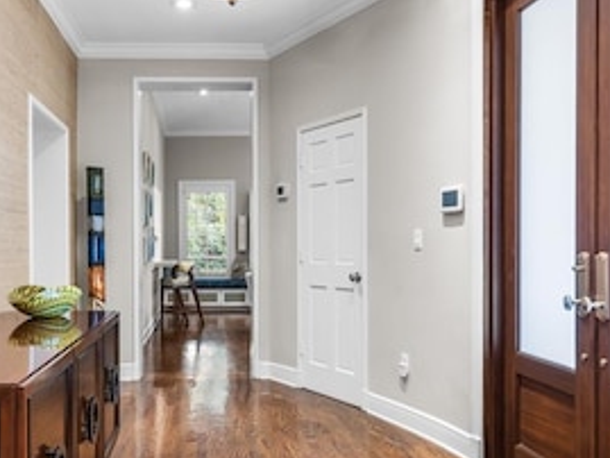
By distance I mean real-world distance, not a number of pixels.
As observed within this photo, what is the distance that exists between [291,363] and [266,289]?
0.63 meters

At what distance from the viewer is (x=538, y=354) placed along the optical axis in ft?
9.55

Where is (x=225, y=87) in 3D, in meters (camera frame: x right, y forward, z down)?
(-0.70, 5.45, -1.19)

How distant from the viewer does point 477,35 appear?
3295mm

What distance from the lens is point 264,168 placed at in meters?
5.24

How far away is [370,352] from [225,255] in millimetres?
6288

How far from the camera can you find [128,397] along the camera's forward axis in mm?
4309

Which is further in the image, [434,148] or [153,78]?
[153,78]

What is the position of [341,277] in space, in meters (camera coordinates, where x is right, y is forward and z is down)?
(0.22, 4.53, 0.35)

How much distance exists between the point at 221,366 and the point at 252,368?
0.48 m

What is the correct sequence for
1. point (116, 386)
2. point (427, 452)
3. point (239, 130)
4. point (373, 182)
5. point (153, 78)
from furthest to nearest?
point (239, 130) → point (153, 78) → point (373, 182) → point (427, 452) → point (116, 386)

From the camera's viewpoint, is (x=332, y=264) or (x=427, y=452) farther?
(x=332, y=264)

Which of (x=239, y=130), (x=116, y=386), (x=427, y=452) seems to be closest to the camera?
(x=116, y=386)

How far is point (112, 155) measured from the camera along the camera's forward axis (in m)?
5.05

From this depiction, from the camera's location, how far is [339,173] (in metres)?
4.55

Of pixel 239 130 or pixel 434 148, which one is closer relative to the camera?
pixel 434 148

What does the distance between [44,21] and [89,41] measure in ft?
3.36

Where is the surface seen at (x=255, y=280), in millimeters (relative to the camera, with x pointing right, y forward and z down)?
(-433, 5196, 419)

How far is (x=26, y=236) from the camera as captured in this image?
11.2 feet

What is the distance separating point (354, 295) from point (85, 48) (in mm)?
2841

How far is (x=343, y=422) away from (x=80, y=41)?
3.41 m

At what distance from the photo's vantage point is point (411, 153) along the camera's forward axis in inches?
152

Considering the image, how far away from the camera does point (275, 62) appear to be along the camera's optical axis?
520 centimetres
